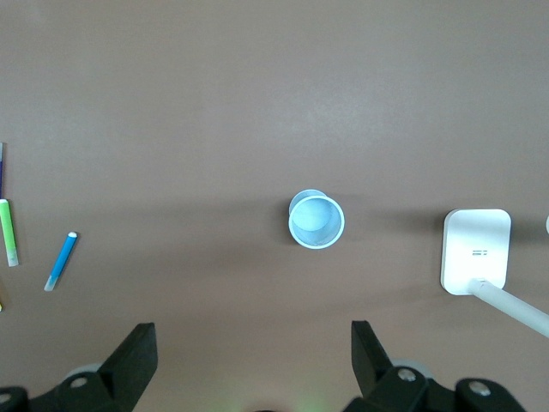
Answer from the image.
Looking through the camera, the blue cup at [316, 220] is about 62.6 centimetres away.
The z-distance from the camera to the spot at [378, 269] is 64.9 centimetres.
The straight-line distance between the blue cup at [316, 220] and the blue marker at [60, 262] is 50.8 centimetres.
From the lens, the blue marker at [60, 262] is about 64.6 centimetres away.
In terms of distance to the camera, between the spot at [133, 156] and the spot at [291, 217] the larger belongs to the spot at [133, 156].
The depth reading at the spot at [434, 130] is 60.4 centimetres.
